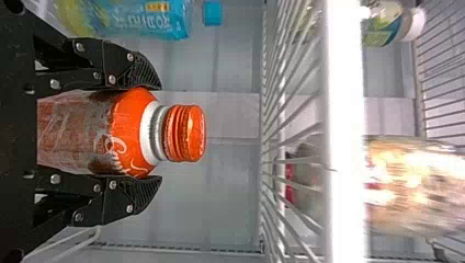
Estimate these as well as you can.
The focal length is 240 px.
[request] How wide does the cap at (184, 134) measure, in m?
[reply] Approximately 0.027 m.
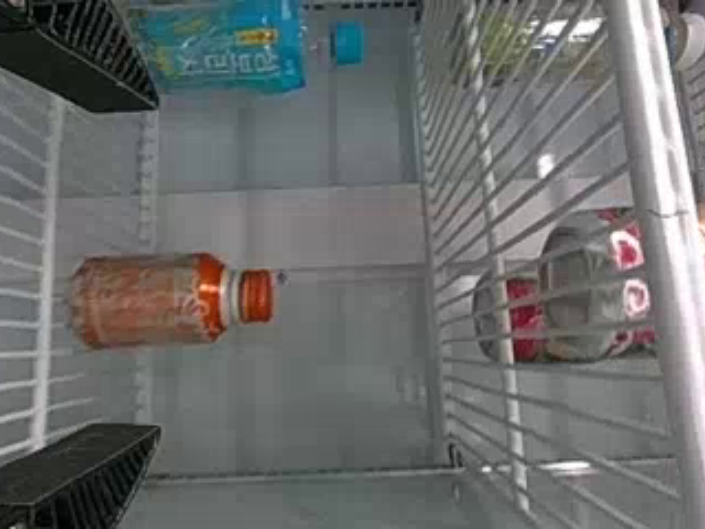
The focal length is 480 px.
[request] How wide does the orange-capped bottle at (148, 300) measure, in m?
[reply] Approximately 0.057 m.
